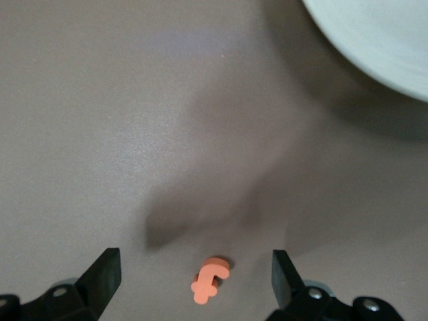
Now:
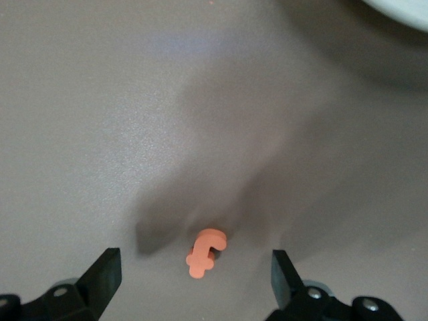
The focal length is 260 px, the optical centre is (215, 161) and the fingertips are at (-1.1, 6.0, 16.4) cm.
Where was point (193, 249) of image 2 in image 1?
[198, 276]
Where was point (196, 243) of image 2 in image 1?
[201, 271]
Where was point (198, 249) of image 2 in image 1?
[203, 277]
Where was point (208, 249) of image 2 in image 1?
[212, 277]
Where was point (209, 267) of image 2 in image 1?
[213, 294]
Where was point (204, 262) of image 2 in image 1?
[208, 290]
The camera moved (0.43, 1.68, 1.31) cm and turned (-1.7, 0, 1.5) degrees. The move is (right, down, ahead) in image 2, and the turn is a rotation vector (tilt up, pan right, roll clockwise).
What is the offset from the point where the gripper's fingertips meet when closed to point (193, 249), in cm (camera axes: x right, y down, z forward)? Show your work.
Match in image 1: (198, 276)
Lens distortion: small, but the shift is too small to rely on once the turn is undone
Depth: about 15.2 cm
Right of the camera = (x - centre x) * depth / focal length = (193 - 215) * 15.2 / 260 = -1.3 cm
Down from the camera = (y - centre y) * depth / focal length = (249 - 161) * 15.2 / 260 = 5.1 cm
From the fingertips = (right, down, depth) - fingertips = (-1.3, 5.1, 15.2) - (-1.1, 6.0, 16.4) = (-0.2, -0.9, -1.2) cm
If I closed now, would that point be between the fingertips? yes
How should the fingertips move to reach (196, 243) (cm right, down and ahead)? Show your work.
Match in image 1: (201, 271)
Lens distortion: small
Without the rotation = (201, 271) rotated by (1.7, 0, -1.5) degrees = (204, 262)
Disparity in y = 262 - 243 = 19 px
Pixels from centre = 262 - 161 = 101 px
Depth = (focal length * move down - pixels from centre * move ahead) / disparity = (260 * 1.68 - 101 * 1.31) / 19 = (436.8 - 132.31) / 19 = 304.49 / 19 = 16.0 cm
Right of the camera = (x - centre x) * depth / focal length = (196 - 215) * 16.0 / 260 = -1.2 cm
Down from the camera = (y - centre y) * depth / focal length = (243 - 161) * 16.0 / 260 = 5.0 cm
From the fingertips = (right, down, depth) - fingertips = (-1.2, 5.0, 16.0) - (-1.1, 6.0, 16.4) = (-0.1, -1.0, -0.4) cm
If I closed now, would that point be between the fingertips? yes
